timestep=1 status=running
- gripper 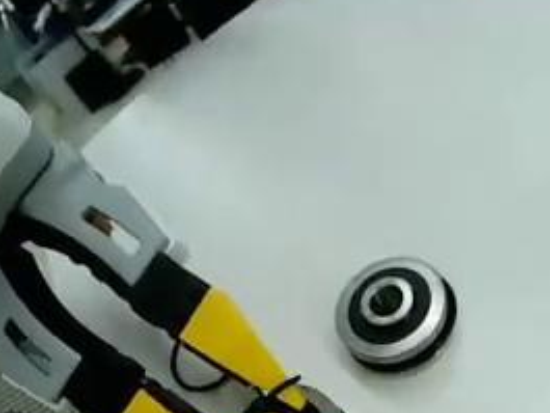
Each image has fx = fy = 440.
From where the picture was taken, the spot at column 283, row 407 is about 133 mm away.
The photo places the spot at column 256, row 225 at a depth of 245 mm.
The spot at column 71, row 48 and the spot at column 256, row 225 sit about 3738 mm from each other.
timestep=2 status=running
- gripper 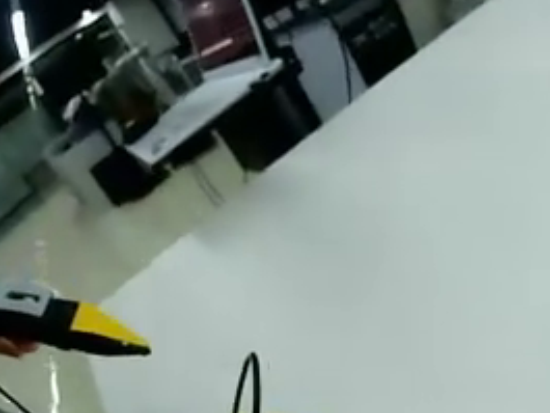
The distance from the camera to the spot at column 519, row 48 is 557 mm.
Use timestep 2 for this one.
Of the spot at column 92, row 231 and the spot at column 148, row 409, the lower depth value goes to the spot at column 148, row 409.
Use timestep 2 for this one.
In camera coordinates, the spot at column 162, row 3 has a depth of 4608 mm.
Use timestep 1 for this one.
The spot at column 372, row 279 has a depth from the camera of 158 mm.
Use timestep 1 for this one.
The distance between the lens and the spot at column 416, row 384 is 141 mm.
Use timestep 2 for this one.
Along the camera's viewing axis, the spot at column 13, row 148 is 4401 mm out.
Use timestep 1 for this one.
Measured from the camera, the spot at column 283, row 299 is 199 mm away.
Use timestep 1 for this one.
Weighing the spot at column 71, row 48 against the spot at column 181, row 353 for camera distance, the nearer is the spot at column 181, row 353.
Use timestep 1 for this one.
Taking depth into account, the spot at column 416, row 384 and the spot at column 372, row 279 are 43 mm apart.
